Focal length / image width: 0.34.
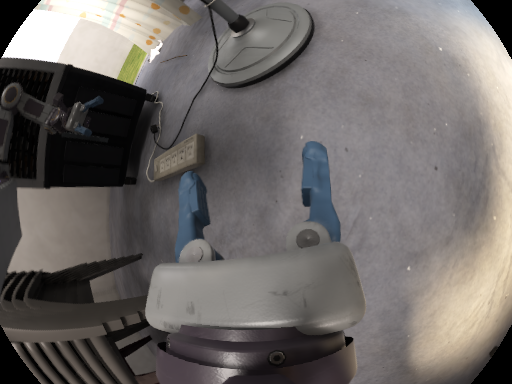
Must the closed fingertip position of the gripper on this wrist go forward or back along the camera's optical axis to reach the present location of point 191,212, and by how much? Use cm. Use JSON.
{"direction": "back", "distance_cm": 2.8}

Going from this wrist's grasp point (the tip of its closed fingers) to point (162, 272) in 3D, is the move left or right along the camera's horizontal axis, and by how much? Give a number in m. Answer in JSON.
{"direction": "left", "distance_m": 0.030}

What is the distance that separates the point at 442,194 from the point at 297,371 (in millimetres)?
354

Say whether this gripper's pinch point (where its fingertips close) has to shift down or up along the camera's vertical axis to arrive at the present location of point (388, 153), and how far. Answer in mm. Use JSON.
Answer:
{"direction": "up", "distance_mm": 50}

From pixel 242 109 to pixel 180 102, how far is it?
363mm

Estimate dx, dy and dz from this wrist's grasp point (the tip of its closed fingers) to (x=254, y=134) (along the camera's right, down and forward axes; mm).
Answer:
(0, -118, 272)

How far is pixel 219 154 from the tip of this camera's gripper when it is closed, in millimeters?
357

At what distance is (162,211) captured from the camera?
63.7 centimetres

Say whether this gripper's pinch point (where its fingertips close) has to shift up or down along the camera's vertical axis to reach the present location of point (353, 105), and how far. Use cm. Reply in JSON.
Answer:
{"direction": "up", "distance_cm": 14.9}

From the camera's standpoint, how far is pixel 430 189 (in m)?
0.191

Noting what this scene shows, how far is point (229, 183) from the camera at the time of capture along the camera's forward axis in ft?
1.419

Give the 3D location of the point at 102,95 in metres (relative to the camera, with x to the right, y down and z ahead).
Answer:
(-0.696, -0.438, 0.478)

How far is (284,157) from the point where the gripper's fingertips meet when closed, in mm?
244

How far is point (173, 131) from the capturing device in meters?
0.609

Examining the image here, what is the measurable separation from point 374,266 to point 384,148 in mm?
213

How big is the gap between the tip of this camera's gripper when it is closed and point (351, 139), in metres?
0.249

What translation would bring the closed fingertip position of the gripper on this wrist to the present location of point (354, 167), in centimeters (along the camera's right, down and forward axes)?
(18.0, -2.6, 15.2)

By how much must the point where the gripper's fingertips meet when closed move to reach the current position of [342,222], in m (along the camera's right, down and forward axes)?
(0.161, 0.073, 0.163)

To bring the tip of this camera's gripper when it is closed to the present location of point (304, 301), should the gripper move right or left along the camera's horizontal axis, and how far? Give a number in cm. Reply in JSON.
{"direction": "right", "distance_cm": 1.6}

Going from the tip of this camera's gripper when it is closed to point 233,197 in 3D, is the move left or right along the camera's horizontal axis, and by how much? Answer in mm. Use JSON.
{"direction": "left", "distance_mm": 51}
